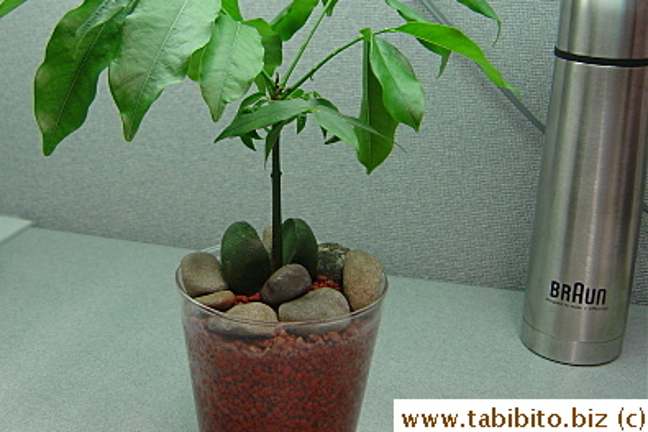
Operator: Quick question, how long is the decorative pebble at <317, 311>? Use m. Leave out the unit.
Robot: 0.035
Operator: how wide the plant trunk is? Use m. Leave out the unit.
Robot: 0.004
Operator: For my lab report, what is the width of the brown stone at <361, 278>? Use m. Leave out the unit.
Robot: 0.021
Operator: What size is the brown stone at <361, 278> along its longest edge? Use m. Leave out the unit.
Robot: 0.030
